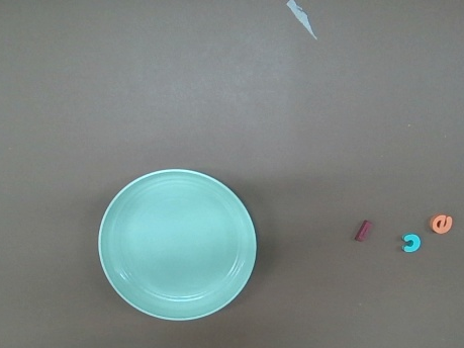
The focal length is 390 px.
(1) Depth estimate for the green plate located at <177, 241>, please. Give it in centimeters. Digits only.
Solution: 51.0
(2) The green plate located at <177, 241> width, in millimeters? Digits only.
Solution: 199
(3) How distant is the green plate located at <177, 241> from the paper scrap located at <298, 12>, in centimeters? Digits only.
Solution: 31.5
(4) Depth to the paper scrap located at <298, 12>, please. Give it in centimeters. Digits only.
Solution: 46.0
